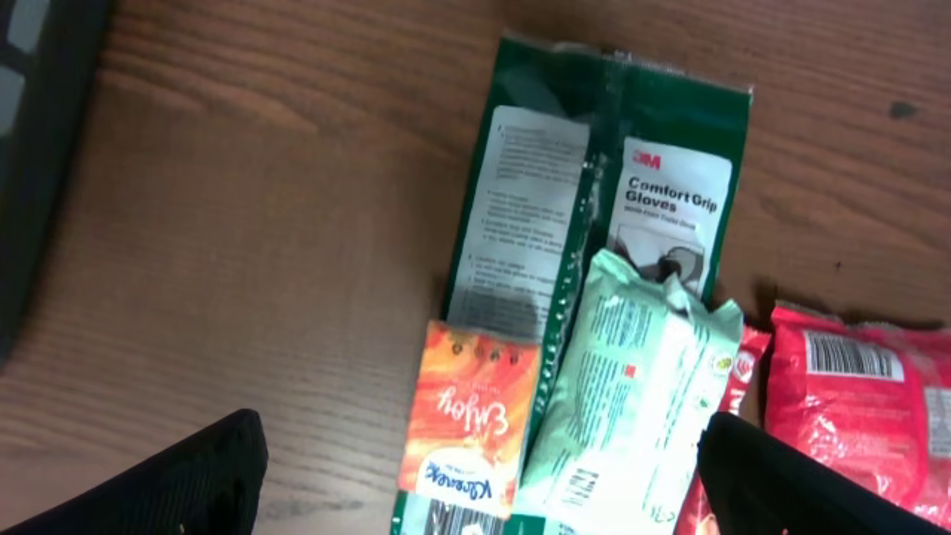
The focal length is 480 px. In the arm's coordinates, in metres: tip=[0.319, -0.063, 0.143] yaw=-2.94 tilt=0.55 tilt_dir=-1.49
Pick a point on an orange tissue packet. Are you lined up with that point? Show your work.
Orange tissue packet: at (477, 381)
Spot straight below the gripper: (457, 372)
Offset right in the picture ≈ 0.008 m
Offset up in the picture ≈ -0.004 m
Picture right, in the arm's axes = (cos(yaw), sin(yaw)) = (cos(-2.94), sin(-2.94)) = (-0.980, -0.200)
Picture up, in the arm's axes = (-sin(yaw), cos(yaw)) = (0.200, -0.980)
Move = offset right * picture right + offset up * picture up = 0.008 * (-0.980, -0.200) + (-0.004) * (0.200, -0.980) = (-0.009, 0.002) m
Target = tip + move = (0.319, -0.063) + (-0.009, 0.002) = (0.310, -0.061) m
Distance to move = sqrt((-0.009)^2 + 0.002^2) = 0.009 m
Lined up (within 0.02 m)? 0.009 < 0.02, so yes
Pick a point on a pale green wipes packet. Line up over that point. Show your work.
Pale green wipes packet: at (651, 348)
Spot straight below the gripper: (457, 372)
Offset right in the picture ≈ 0.085 m
Offset up in the picture ≈ 0.009 m
Picture right, in the arm's axes = (cos(yaw), sin(yaw)) = (cos(-2.94), sin(-2.94)) = (-0.980, -0.200)
Picture up, in the arm's axes = (-sin(yaw), cos(yaw)) = (0.200, -0.980)
Move = offset right * picture right + offset up * picture up = 0.085 * (-0.980, -0.200) + 0.009 * (0.200, -0.980) = (-0.082, -0.026) m
Target = tip + move = (0.319, -0.063) + (-0.082, -0.026) = (0.237, -0.089) m
Distance to move = sqrt((-0.082)^2 + (-0.026)^2) = 0.086 m
Lined up before moving (within 0.02 m)? 0.086 >= 0.02, so no
